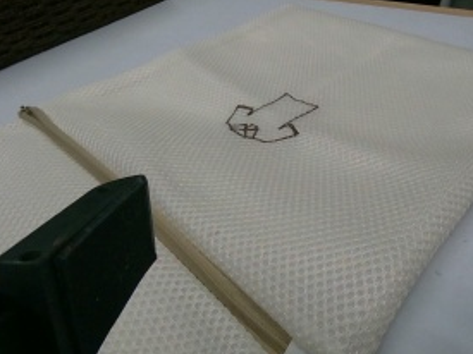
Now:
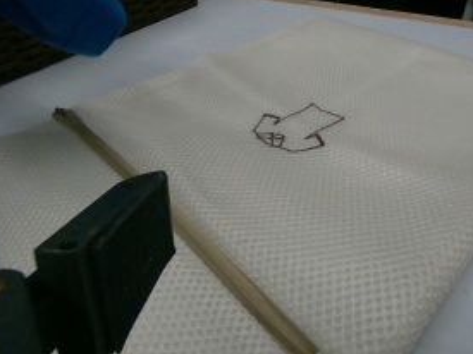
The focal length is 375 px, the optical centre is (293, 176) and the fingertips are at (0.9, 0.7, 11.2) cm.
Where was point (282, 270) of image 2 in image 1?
[255, 261]
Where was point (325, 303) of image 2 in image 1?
[298, 291]
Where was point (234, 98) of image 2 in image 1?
[207, 91]
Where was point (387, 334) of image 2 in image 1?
[359, 318]
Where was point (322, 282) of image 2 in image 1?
[294, 271]
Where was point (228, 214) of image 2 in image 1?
[199, 206]
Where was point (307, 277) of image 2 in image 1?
[279, 266]
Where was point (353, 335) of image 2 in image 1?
[325, 322]
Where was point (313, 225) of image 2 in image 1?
[286, 215]
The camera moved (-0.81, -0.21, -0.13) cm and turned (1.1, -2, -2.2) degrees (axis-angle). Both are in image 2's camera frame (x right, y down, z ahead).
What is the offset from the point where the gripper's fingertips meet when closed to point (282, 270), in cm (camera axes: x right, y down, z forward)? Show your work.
Same point in image 1: (255, 261)
Lens distortion: small
With the camera's turn undone = (255, 261) rotated by (-1.1, 2, 2.2) degrees = (265, 267)
Disparity in x = 265 − 282 = -17 px
Pixels from centre = 265 − 293 = -28 px
Depth = (focal length × move right − pixels from centre × move ahead) / disparity = (375 × (-0.81) − (-28) × (-0.13)) / (-17) = (-303.75 − 3.64) / (-17) = -307.39 / (-17) = 18.1 cm
Right of the camera = (x − centre x) × depth / focal length = (282 − 293) × 18.1 / 375 = -0.5 cm
Down from the camera = (y − centre y) × depth / focal length = (270 − 176) × 18.1 / 375 = 4.5 cm
From the fingertips = (right, down, depth) − fingertips = (-0.5, 4.5, 18.1) − (0.9, 0.7, 11.2) = (-1.4, 3.8, 6.9) cm
Between the fingers? no
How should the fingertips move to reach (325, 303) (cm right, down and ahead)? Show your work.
Same point in image 1: (298, 291)
Lens distortion: small
With the camera's turn undone = (298, 291) rotated by (-1.1, 2, 2.2) degrees = (307, 299)
Disparity in x = 307 − 325 = -18 px
Pixels from centre = 307 − 293 = 14 px
Depth = (focal length × move right − pixels from centre × move ahead) / disparity = (375 × (-0.81) − 14 × (-0.13)) / (-18) = (-303.75 − (-1.82)) / (-18) = -301.93 / (-18) = 16.8 cm
Right of the camera = (x − centre x) × depth / focal length = (325 − 293) × 16.8 / 375 = 1.4 cm
Down from the camera = (y − centre y) × depth / focal length = (303 − 176) × 16.8 / 375 = 5.7 cm
From the fingertips = (right, down, depth) − fingertips = (1.4, 5.7, 16.8) − (0.9, 0.7, 11.2) = (0.5, 5.0, 5.6) cm
Between the fingers? no
